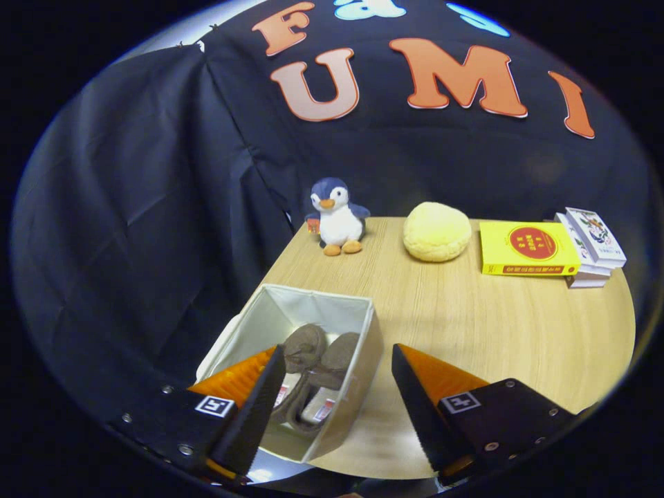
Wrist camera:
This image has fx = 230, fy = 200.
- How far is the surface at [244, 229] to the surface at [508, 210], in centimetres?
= 105.0
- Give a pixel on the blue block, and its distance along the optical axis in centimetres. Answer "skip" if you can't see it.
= skip
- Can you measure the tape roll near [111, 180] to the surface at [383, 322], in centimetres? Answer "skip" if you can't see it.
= skip
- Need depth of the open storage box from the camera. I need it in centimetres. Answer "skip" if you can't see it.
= 33.1
